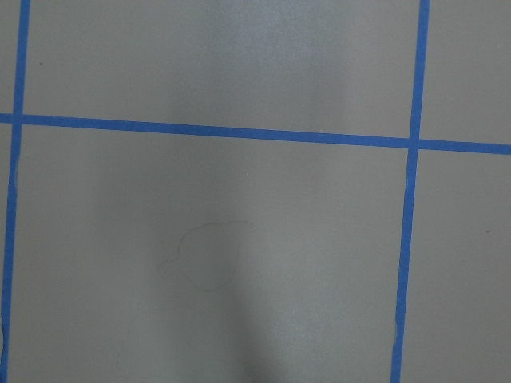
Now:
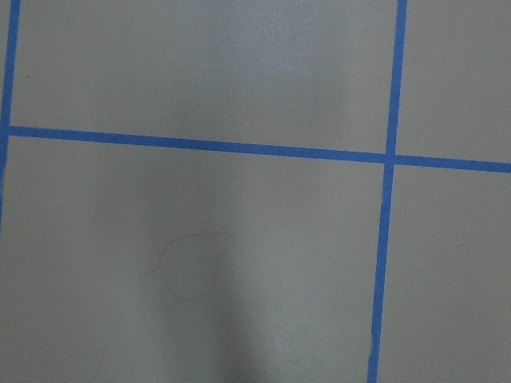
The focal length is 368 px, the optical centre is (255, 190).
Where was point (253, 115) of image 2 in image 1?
[272, 100]
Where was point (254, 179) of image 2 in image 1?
[274, 166]
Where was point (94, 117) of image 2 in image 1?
[109, 104]
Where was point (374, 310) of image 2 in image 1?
[398, 299]
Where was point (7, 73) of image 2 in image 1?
[19, 60]
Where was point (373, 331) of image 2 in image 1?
[397, 320]
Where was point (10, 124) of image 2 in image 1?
[24, 112]
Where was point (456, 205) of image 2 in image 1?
[482, 190]
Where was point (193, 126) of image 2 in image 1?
[211, 112]
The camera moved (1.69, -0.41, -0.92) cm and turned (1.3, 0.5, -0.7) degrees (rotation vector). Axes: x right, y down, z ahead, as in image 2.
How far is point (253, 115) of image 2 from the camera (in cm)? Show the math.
In image 1: (272, 100)
Lens distortion: small
Corrected for the turn = (272, 100) rotated by (-1.3, -0.5, 0.7) degrees = (270, 109)
Parallax in x = 270 - 253 = 17 px
Pixels from centre = 270 - 255 = 15 px
Depth = (focal length * move right - pixels from centre * move ahead) / parallax = (368 * 1.69 - 15 * (-0.92)) / 17 = (621.92 - (-13.8)) / 17 = 635.72 / 17 = 37.4 cm
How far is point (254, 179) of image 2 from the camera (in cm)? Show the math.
In image 1: (274, 166)
Lens distortion: small
Corrected for the turn = (274, 166) rotated by (-1.3, -0.5, 0.7) degrees = (271, 175)
Parallax in x = 271 - 254 = 17 px
Pixels from centre = 271 - 255 = 16 px
Depth = (focal length * move right - pixels from centre * move ahead) / parallax = (368 * 1.69 - 16 * (-0.92)) / 17 = (621.92 - (-14.72)) / 17 = 636.64 / 17 = 37.4 cm
